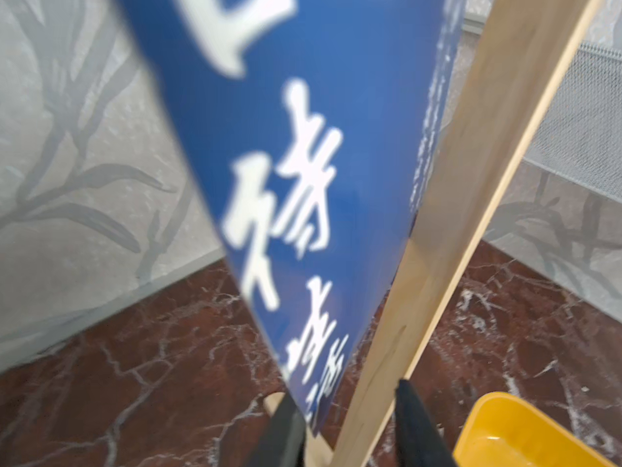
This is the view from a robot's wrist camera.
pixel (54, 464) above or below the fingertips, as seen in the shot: below
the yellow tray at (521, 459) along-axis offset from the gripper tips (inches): 6.1
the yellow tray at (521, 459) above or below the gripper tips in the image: below
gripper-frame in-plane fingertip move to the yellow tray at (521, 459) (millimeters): 198 right; 328 down
